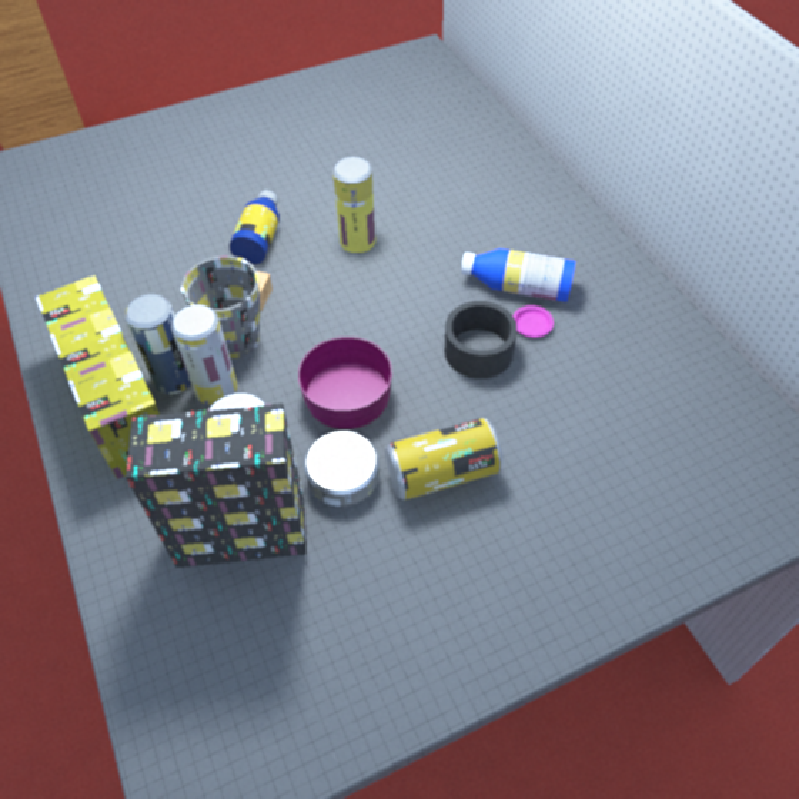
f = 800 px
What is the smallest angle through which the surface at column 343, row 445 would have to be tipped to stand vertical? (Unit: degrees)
90

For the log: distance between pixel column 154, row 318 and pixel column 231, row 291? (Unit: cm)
16

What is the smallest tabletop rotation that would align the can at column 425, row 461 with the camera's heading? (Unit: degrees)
74

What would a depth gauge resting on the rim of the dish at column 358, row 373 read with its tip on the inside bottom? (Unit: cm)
5

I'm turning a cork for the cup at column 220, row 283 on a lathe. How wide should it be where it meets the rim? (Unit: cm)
9

